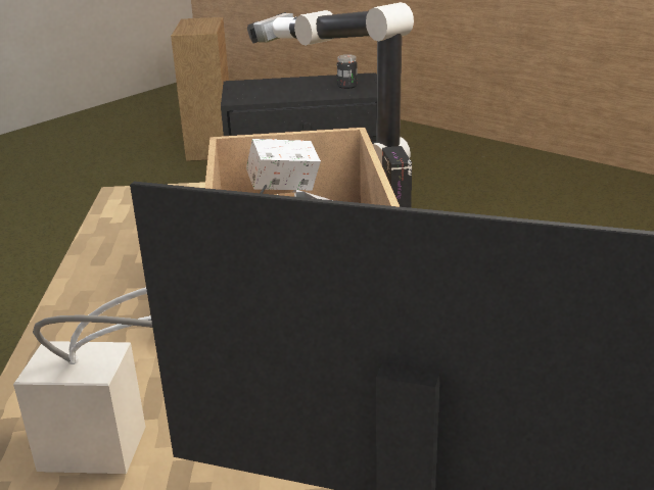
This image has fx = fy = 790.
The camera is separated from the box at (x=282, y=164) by 142.5 centimeters.
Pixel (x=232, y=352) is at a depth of 79.6 centimeters.
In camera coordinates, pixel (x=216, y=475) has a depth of 100.9 centimeters.
